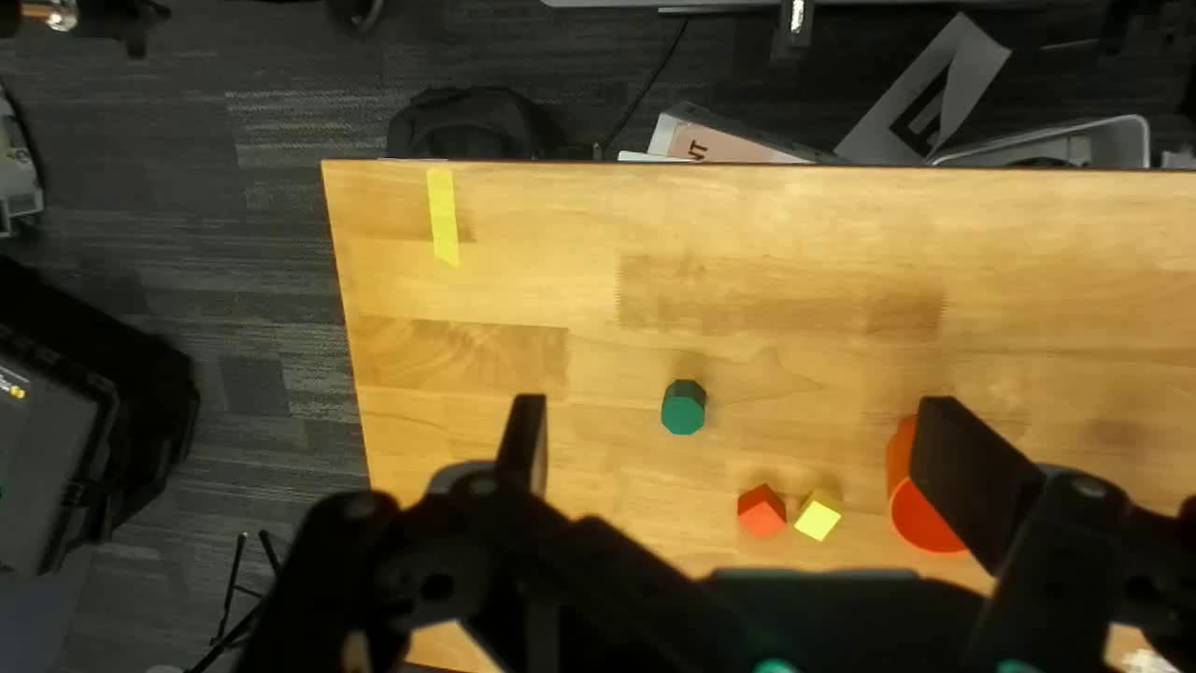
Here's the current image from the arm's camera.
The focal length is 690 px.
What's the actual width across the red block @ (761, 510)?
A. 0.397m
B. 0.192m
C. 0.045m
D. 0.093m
C.

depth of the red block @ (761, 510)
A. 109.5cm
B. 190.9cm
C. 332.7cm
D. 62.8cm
D.

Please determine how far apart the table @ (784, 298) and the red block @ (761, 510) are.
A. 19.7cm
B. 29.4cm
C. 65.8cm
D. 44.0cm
A.

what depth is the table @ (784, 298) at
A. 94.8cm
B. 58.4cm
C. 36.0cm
B.

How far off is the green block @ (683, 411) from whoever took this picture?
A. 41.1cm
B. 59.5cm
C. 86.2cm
B.

